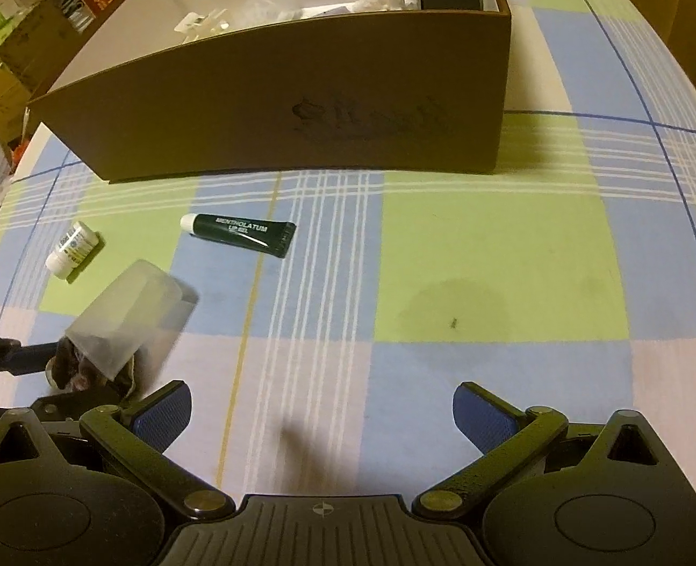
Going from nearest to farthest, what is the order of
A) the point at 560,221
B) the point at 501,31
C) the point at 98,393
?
the point at 501,31 → the point at 98,393 → the point at 560,221

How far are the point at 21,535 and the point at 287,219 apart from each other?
0.241 meters

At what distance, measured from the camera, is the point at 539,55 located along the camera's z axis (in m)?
0.282

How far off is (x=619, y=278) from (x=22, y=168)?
0.641 meters

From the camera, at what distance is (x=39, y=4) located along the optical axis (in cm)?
74.7

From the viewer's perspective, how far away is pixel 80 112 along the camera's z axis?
0.748 feet

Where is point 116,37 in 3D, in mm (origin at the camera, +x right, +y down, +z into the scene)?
(-225, -246, 293)

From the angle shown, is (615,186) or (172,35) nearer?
(615,186)

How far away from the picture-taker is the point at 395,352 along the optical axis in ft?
0.686

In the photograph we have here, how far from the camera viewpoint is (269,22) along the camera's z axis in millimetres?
338

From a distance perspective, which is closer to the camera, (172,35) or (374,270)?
(374,270)

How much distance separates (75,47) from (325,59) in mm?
262

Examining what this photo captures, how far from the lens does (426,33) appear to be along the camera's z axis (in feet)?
0.511

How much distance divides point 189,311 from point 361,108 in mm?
165

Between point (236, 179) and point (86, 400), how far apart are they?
7.42 inches

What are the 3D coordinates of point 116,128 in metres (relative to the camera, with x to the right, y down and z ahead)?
(-0.169, -0.116, 0.245)

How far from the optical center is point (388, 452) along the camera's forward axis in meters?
0.187

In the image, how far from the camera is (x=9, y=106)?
77.7 cm

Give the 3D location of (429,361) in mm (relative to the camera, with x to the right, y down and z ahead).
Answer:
(42, 41, 203)

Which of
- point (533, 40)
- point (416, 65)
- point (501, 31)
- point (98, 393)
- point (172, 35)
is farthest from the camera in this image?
point (172, 35)

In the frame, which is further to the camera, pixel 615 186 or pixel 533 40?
pixel 533 40

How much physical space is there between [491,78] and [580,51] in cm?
20.8

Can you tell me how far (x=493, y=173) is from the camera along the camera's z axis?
0.801 ft
